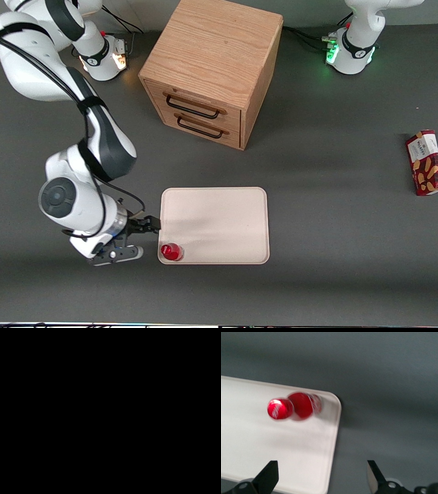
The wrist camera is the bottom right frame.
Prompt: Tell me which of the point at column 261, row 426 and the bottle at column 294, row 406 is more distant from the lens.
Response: point at column 261, row 426

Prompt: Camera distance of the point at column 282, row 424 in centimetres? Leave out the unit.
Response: 38.1

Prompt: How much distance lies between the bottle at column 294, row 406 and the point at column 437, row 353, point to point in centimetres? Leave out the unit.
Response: 33.7

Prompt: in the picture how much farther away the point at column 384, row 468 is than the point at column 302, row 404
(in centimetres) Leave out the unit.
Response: 11.6

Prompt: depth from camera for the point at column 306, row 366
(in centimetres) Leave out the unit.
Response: 36.5

